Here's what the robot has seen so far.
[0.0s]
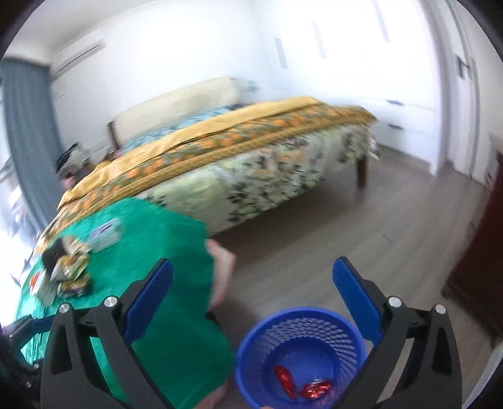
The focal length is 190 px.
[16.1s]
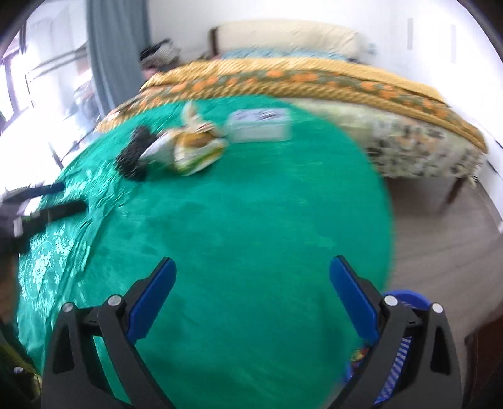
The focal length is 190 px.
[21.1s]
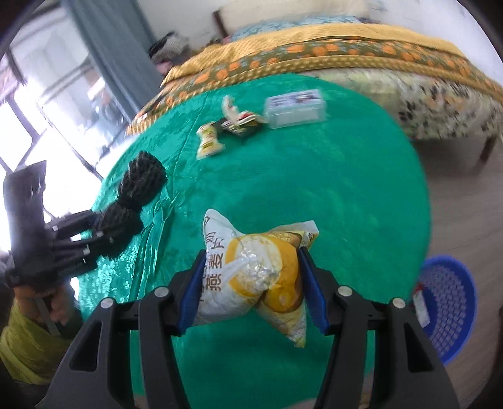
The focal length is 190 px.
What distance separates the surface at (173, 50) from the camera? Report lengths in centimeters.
It's about 147.0 cm away.
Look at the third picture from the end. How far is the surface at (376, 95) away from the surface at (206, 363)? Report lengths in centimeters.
191.5 cm
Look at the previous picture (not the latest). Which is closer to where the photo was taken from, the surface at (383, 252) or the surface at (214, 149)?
I'd say the surface at (383, 252).
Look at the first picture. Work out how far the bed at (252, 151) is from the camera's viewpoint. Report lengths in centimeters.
The bed at (252, 151) sits about 69.3 cm away.
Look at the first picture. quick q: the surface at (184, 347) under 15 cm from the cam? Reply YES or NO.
NO
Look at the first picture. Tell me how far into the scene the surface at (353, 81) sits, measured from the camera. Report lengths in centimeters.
130.5 cm from the camera.
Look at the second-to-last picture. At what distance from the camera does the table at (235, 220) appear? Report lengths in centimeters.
Maybe 17.6 cm.
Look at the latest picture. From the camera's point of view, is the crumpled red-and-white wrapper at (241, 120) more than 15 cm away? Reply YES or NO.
YES
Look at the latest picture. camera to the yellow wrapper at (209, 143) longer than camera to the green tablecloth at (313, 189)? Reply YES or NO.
YES
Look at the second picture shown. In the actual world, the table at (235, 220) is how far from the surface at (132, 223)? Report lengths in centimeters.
About 11.5 cm.
